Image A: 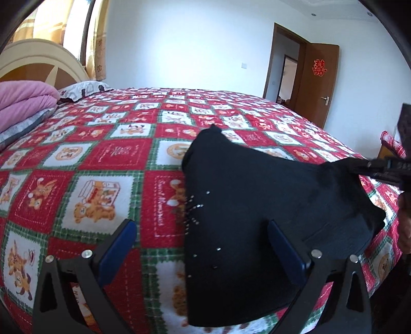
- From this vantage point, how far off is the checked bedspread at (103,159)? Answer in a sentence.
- In this image, the depth of the checked bedspread at (103,159) is roughly 18.7 cm.
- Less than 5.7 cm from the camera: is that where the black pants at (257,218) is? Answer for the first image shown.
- no
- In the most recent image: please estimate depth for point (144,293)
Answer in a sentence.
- From the look of it, point (144,293) is 8.2 cm from the camera.
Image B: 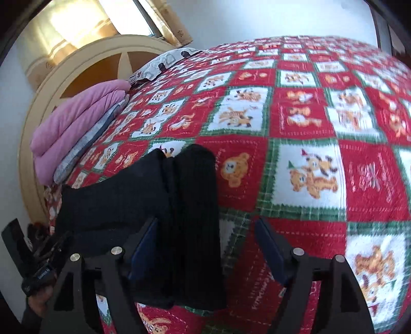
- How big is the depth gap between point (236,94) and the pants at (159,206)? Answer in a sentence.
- Point (236,94) is farther from the camera than the pants at (159,206) by 14.1 cm.
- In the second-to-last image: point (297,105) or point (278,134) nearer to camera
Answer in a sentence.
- The nearer to the camera, of point (297,105) and point (278,134), is point (278,134).
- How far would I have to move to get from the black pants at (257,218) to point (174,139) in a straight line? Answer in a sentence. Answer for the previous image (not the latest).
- The real-world distance between the black pants at (257,218) and point (174,139) is approximately 20.0 cm.
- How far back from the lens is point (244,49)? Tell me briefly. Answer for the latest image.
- Point (244,49) appears at a camera distance of 51.7 cm.
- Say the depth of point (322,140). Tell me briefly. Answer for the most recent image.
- Point (322,140) appears at a camera distance of 13.7 cm.
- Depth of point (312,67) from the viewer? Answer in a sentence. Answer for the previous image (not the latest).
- From where the picture was taken, point (312,67) is about 176.0 cm away.
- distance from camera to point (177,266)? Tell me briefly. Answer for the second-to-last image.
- The camera is separated from point (177,266) by 10.4 cm.
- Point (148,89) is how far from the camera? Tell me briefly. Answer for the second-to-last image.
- The camera sees point (148,89) at a depth of 101.8 cm.
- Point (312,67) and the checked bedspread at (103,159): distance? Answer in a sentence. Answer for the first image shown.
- distance from point (312,67) to the checked bedspread at (103,159) is roughly 325.8 cm
